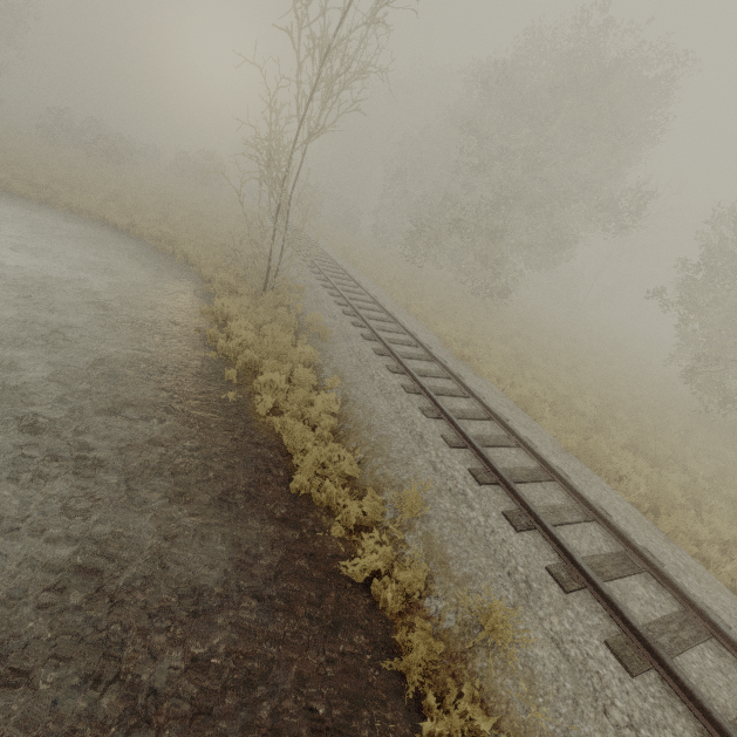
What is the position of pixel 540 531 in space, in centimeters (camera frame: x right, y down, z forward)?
(274, 259, 599)

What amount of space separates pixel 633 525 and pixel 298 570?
6.53 m

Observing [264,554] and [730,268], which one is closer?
[264,554]

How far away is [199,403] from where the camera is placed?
7.50 metres

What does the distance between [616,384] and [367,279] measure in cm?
1284

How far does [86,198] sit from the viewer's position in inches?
695

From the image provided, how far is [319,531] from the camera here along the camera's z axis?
18.6 feet

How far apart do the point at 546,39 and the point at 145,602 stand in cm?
2804

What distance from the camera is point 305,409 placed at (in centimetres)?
778

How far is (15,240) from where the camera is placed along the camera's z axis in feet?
39.5

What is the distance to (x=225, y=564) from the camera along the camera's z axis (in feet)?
15.9

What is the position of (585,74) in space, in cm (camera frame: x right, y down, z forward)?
(1015, -1378, 1748)

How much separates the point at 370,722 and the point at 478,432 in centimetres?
561

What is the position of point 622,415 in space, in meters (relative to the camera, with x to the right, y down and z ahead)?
(8.64, 1.59, 12.75)

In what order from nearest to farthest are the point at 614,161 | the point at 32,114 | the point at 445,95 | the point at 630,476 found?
the point at 630,476 < the point at 614,161 < the point at 445,95 < the point at 32,114

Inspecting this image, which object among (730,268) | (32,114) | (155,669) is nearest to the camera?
(155,669)

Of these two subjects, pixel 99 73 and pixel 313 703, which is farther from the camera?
pixel 99 73

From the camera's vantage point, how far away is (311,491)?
6.03m

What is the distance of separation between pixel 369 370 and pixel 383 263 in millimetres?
19311

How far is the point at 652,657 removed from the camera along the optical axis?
4.55 meters

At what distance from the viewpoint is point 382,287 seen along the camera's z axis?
65.1 ft
